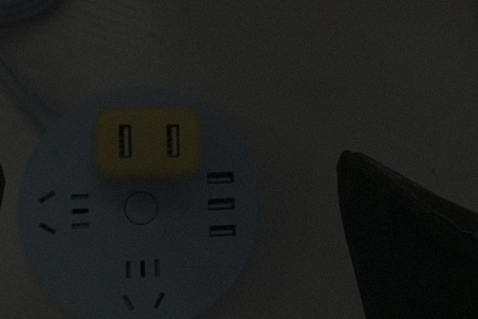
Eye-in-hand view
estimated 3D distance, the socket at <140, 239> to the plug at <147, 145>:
61 mm
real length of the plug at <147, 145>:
40 mm
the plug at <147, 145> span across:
26 mm
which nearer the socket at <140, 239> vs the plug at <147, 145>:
the plug
